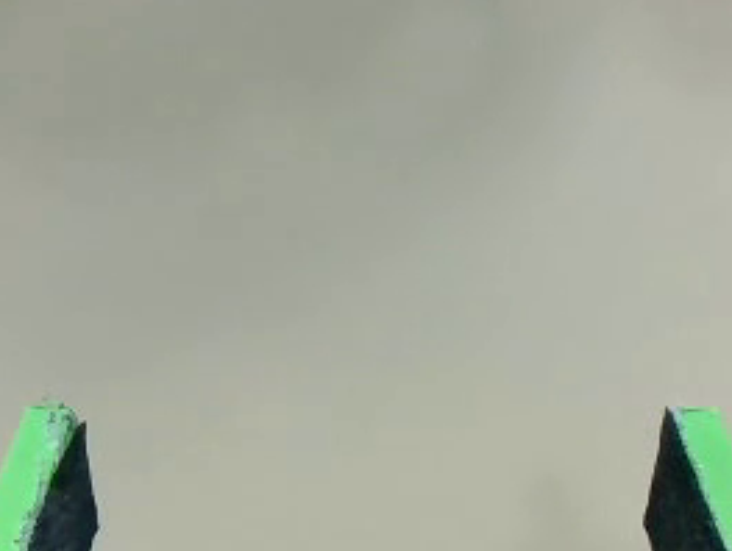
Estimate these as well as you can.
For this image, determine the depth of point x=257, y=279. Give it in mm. about 432 mm
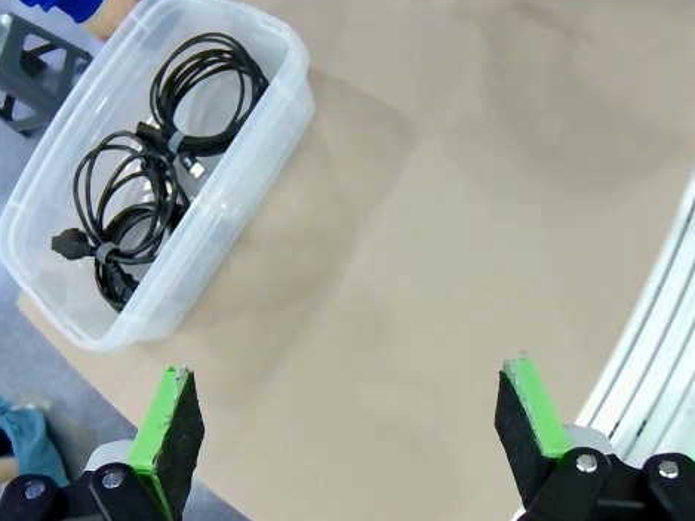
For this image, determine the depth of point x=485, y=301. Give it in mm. about 459 mm
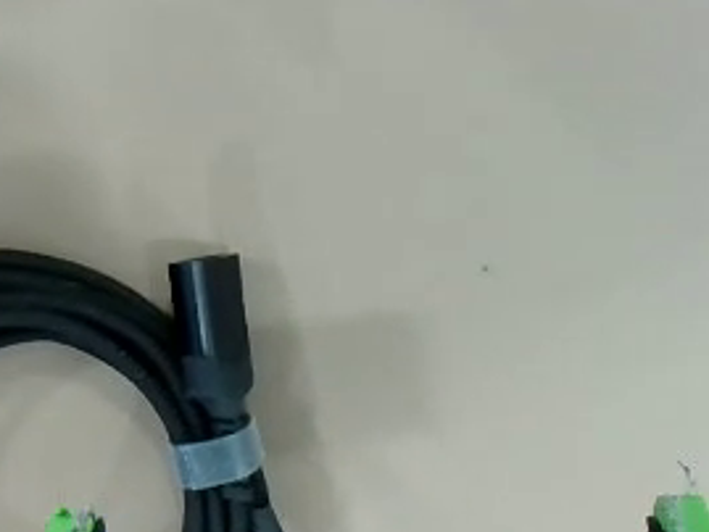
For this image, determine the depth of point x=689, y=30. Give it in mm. about 207 mm
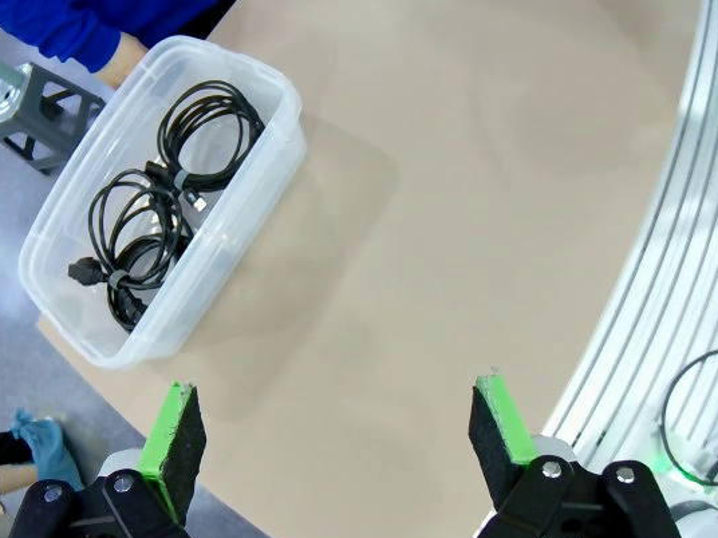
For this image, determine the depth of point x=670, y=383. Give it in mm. about 529 mm
